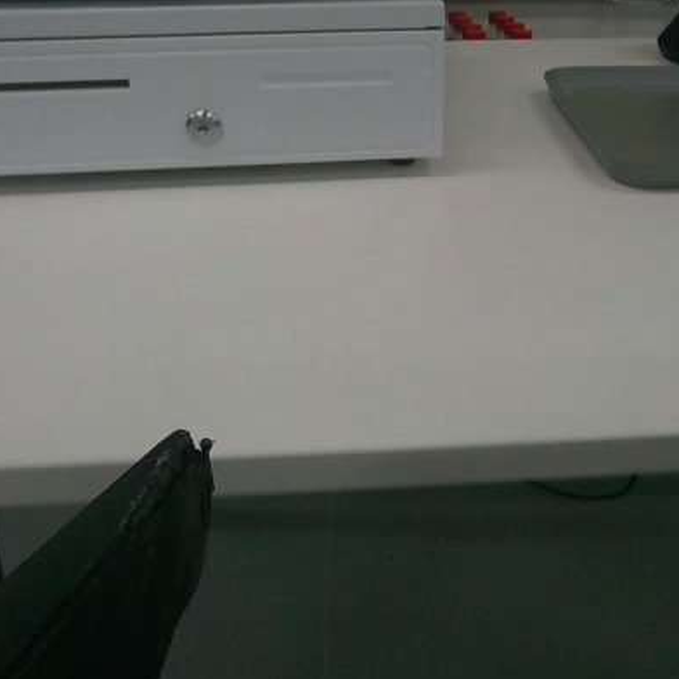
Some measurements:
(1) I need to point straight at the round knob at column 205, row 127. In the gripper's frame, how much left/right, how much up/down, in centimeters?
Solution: left 14.4, down 7.2
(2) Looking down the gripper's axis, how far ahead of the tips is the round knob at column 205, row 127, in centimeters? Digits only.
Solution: 36.6
